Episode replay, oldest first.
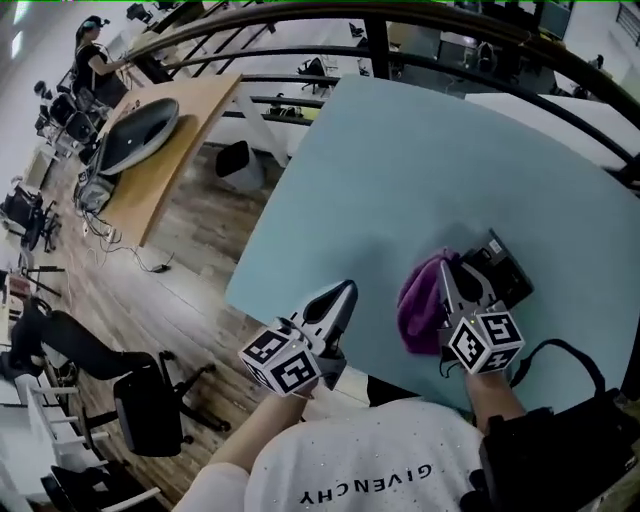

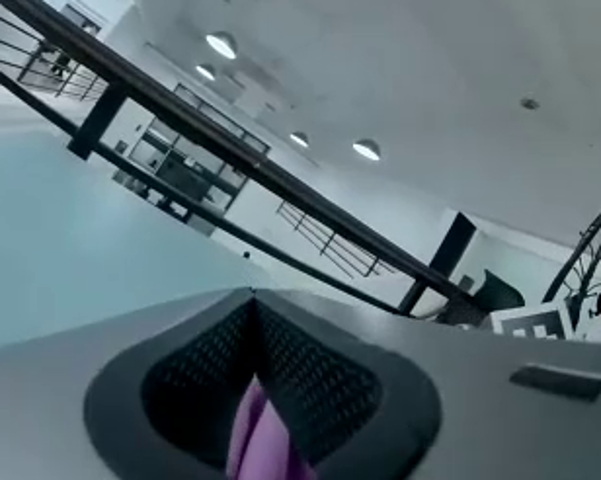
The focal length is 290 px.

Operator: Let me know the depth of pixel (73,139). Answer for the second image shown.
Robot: 0.608 metres
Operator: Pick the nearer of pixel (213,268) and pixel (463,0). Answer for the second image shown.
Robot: pixel (213,268)
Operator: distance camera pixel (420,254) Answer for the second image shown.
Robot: 5.067 metres
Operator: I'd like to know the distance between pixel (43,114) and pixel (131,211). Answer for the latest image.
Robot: 0.418 metres
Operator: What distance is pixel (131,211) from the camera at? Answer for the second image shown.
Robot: 0.576 metres
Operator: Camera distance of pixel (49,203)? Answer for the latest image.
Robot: 0.356 metres
